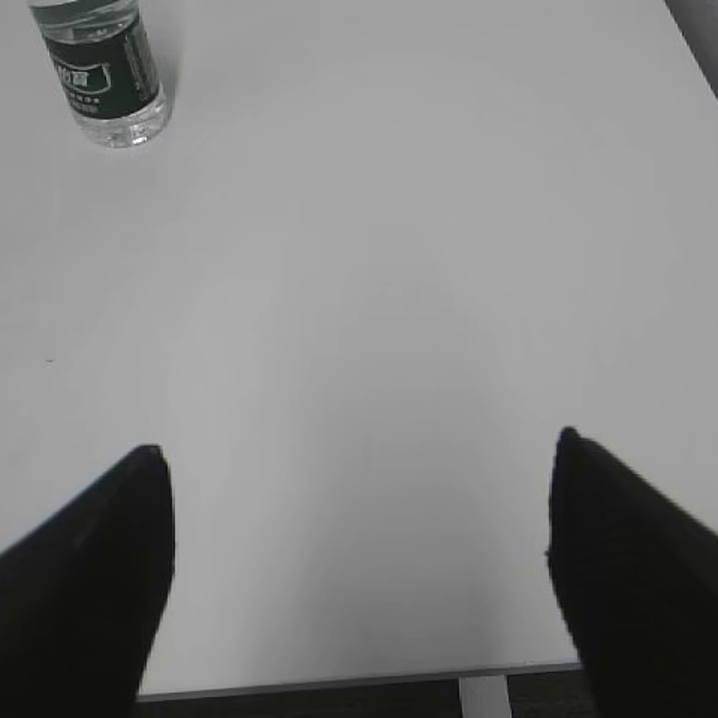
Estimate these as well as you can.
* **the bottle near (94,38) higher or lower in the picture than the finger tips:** higher
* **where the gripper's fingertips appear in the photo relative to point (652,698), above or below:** above
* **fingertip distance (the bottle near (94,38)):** 38.4 cm
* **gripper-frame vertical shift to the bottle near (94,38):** up by 5.1 cm
